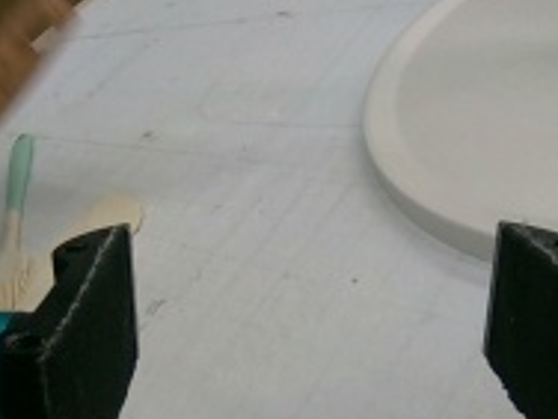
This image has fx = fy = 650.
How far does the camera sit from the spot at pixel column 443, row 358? Estimated at 7.1 inches.
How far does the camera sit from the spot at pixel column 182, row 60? Estimated at 17.0 inches.
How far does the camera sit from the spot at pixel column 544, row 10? Estimated at 10.5 inches.
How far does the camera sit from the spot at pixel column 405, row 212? Estimated at 8.9 inches.
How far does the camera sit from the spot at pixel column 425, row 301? Estimated at 7.8 inches.
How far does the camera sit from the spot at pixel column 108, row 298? Estimated at 3.6 inches.
